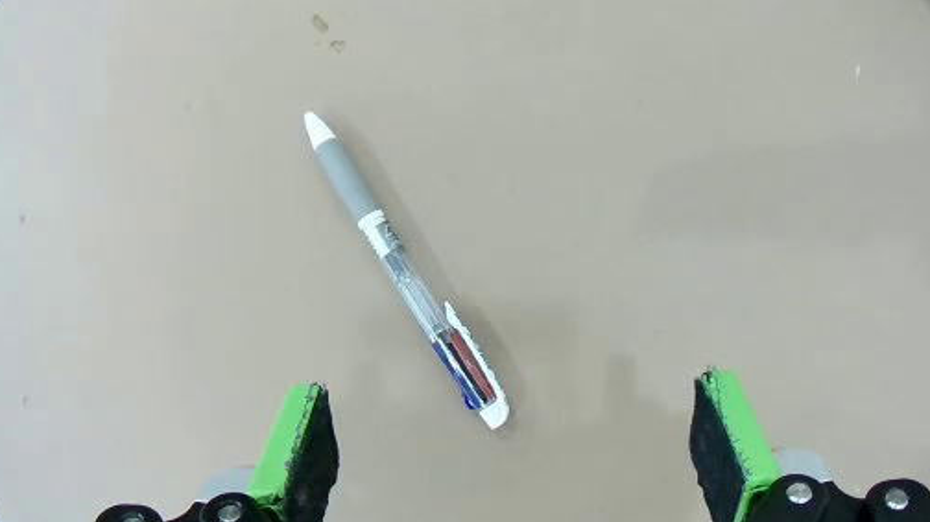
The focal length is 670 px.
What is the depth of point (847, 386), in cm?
22.2
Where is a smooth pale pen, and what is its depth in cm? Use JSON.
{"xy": [403, 273], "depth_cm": 24.4}
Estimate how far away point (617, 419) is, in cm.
23.4
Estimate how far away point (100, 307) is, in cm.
26.9
